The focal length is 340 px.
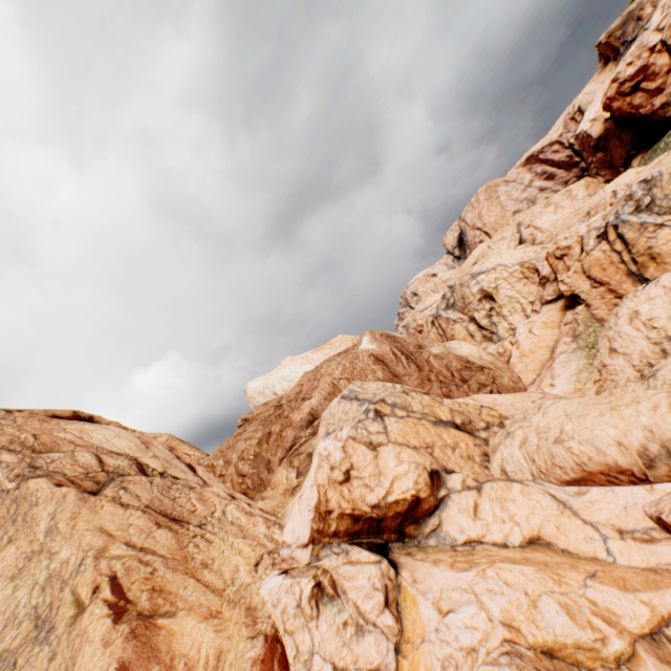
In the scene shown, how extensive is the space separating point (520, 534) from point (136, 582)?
10.7 m

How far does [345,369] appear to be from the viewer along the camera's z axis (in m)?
21.1

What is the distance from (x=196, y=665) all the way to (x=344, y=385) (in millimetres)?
13955

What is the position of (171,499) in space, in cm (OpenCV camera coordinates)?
(-659, 659, 1348)

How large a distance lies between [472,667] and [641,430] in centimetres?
709

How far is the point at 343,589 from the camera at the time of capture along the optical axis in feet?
31.9

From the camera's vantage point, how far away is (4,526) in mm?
9969

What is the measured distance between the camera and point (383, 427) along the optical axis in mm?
13719

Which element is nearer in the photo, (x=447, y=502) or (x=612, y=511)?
(x=612, y=511)

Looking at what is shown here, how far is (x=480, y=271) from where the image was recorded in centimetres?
4619

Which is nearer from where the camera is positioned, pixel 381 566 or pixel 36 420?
pixel 381 566

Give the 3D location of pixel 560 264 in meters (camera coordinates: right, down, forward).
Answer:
(20.03, -6.30, 29.88)

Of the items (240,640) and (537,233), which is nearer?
(240,640)

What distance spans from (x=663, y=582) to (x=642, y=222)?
78.5ft

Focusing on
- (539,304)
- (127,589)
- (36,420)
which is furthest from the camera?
(539,304)

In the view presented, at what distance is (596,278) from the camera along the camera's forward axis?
2569 cm

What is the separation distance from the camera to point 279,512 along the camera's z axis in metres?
15.8

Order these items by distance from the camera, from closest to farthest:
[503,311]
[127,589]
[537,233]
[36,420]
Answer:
[127,589], [36,420], [503,311], [537,233]

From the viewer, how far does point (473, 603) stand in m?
7.89

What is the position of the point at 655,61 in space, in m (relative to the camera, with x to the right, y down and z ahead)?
(44.72, -38.28, 46.84)

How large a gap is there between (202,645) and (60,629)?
316 centimetres

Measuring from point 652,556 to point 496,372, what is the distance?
62.2 feet

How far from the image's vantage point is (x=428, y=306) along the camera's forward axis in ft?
208
